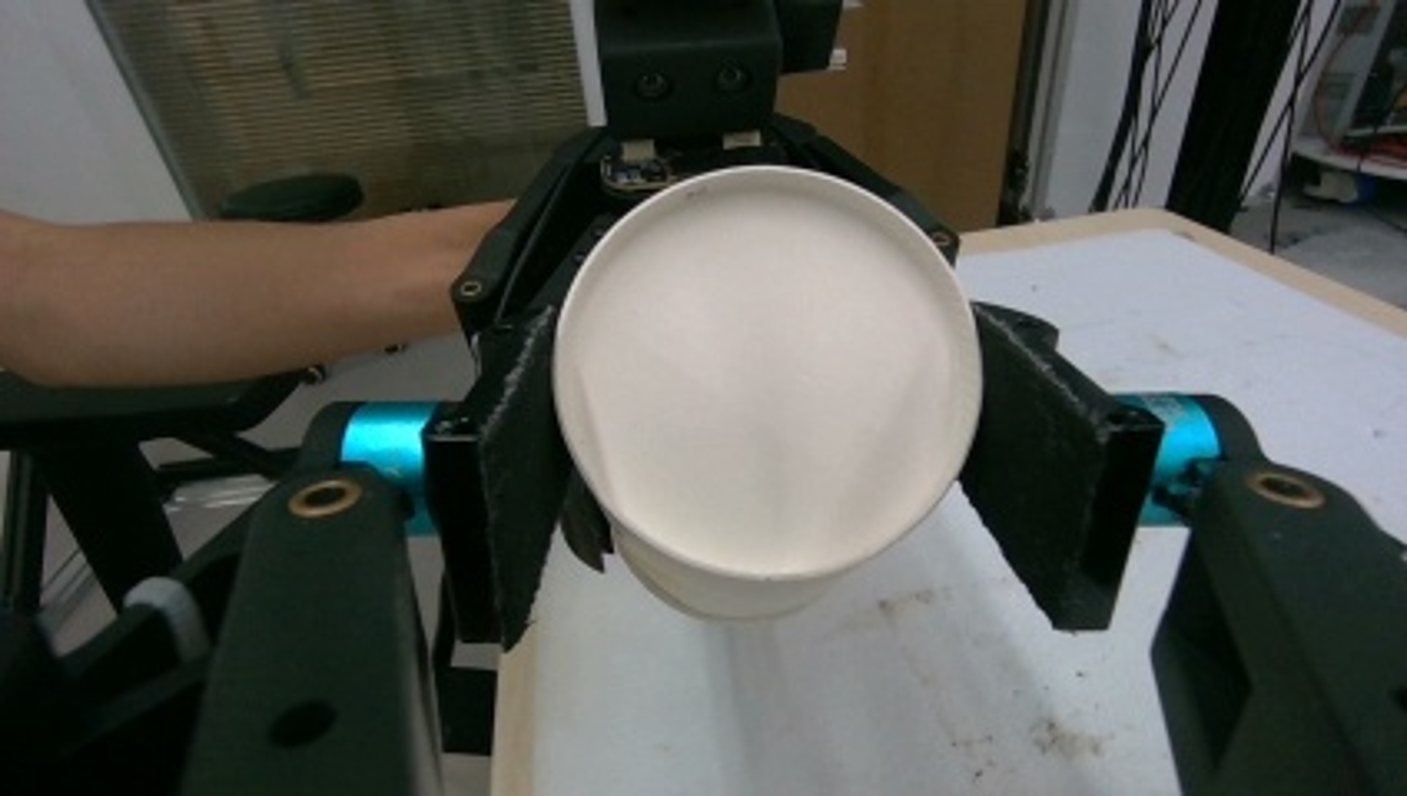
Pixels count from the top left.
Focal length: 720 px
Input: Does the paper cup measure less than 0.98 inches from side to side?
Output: nope
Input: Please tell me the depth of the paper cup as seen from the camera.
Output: It's 3.8 inches away.
